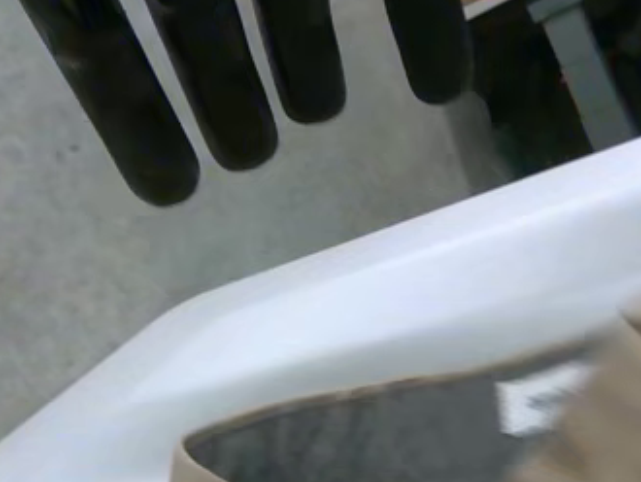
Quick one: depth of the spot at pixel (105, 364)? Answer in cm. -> 80.3
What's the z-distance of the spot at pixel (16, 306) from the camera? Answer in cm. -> 76.9
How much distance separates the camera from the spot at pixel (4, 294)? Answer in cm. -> 76.2
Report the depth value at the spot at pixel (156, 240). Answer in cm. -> 92.5
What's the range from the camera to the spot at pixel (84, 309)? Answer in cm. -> 82.5
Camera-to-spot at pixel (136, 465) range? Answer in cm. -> 51.2
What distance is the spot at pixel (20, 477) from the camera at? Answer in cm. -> 59.8
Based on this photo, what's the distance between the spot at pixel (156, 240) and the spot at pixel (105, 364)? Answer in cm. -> 17.8
